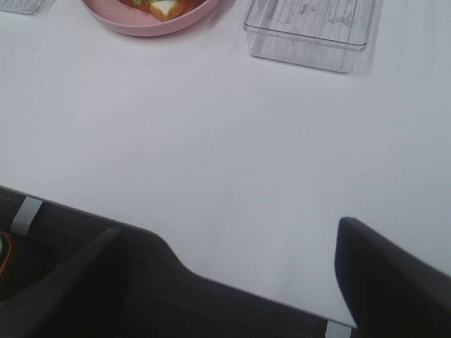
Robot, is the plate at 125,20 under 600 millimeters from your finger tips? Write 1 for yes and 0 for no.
1
